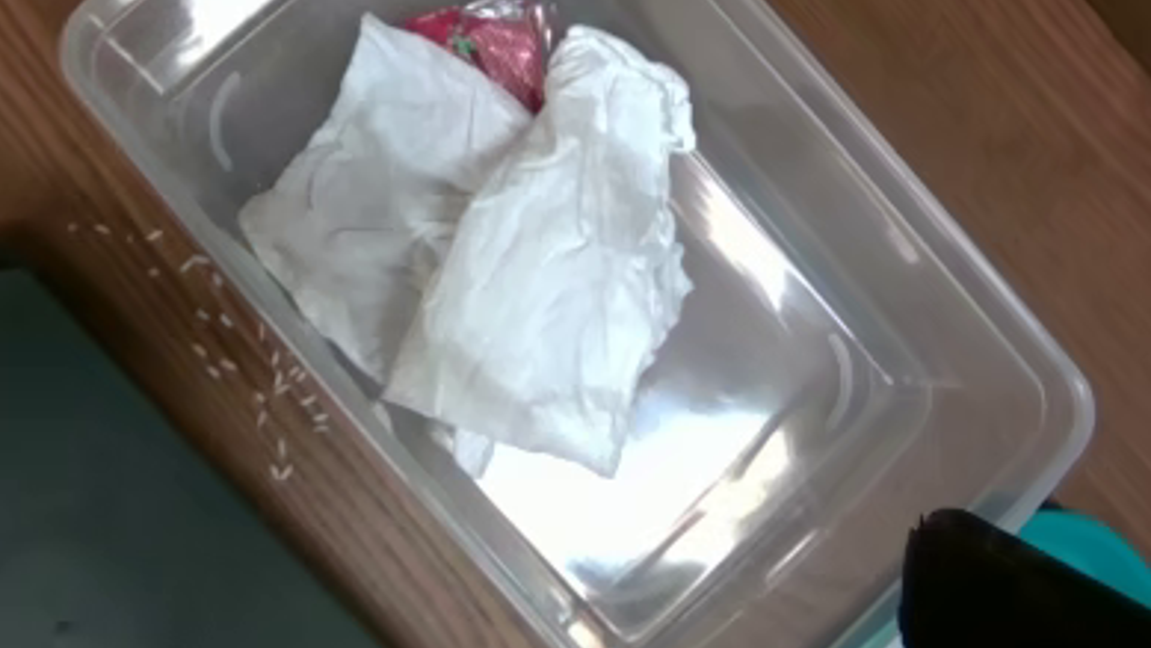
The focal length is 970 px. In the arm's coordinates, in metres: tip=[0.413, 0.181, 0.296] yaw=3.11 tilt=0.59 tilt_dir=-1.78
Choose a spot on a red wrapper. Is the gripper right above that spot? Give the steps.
Red wrapper: at (495, 31)
Where the gripper would land: (371, 392)
Offset right in the picture ≈ 0.049 m
Offset up in the picture ≈ 0.140 m
Picture right, in the arm's axes = (cos(yaw), sin(yaw)) = (cos(3.11), sin(3.11)) = (-1.000, 0.032)
Picture up, in the arm's axes = (-sin(yaw), cos(yaw)) = (-0.032, -1.000)
Move = offset right × picture right + offset up × picture up = 0.049 × (-1.000, 0.032) + 0.140 × (-0.032, -1.000) = (-0.053, -0.138) m
Goal = tip + move = (0.413, 0.181) + (-0.053, -0.138) = (0.360, 0.043) m
Length of the move = √((-0.053)² + (-0.138)²) = 0.148 m
Lined up (within 0.02 m)? 0.148 ≥ 0.02, so no
